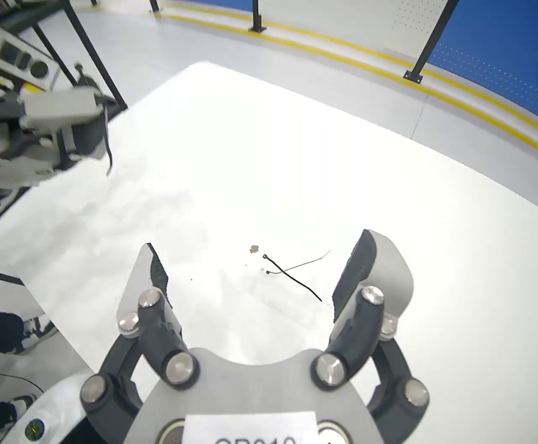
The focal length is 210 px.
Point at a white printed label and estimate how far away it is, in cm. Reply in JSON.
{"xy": [251, 426], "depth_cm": 4.8}
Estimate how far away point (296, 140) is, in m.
0.399
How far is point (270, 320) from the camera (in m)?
0.254
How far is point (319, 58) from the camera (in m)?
1.490
